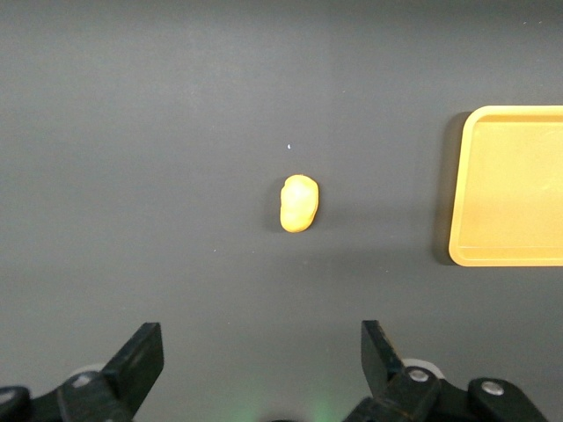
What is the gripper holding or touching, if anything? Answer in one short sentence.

The gripper isn't holding or touching anything.

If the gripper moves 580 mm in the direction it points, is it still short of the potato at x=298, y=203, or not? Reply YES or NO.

NO

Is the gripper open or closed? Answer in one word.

Open

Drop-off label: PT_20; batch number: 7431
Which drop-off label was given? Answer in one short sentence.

The drop-off label is PT_20.

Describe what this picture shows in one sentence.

A small, rounded yellow object sits on a plain grey surface, with part of a yellow tray on the right and two black gripper fingers at the bottom.

